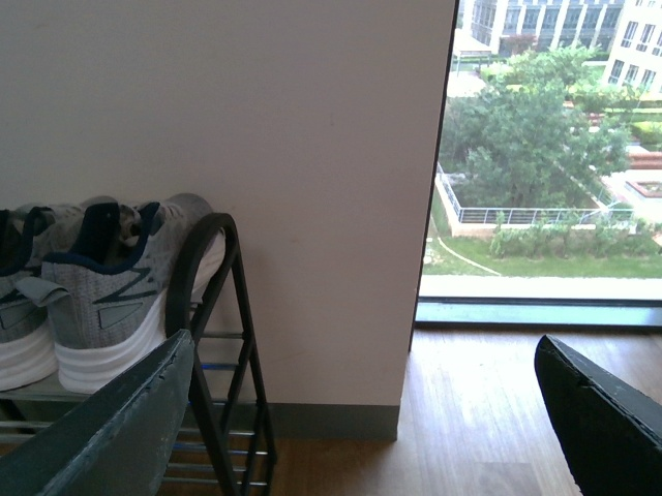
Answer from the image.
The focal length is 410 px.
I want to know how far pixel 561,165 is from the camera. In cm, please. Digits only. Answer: 93.8
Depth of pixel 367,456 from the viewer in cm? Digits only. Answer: 84.7
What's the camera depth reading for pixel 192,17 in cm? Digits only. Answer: 44.8
